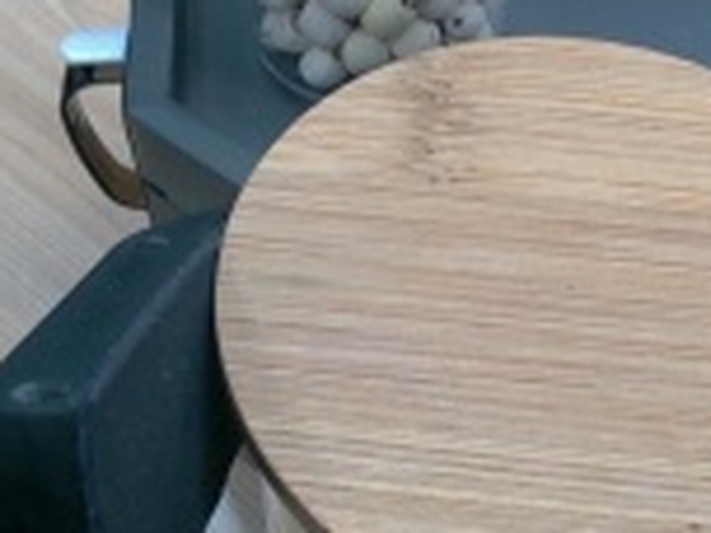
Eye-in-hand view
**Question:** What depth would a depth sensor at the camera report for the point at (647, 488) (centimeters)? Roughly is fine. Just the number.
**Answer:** 7

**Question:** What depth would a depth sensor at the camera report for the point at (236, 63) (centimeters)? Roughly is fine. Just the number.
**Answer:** 26

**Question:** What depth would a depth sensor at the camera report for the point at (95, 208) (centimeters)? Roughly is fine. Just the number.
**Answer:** 40

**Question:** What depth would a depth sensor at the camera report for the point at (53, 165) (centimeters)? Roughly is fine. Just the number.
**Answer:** 41

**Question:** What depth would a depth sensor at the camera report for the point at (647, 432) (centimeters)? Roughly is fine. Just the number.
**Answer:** 7

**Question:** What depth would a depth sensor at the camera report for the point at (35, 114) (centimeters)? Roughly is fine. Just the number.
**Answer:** 43

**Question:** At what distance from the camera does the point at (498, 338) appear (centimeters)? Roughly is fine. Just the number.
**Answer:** 8

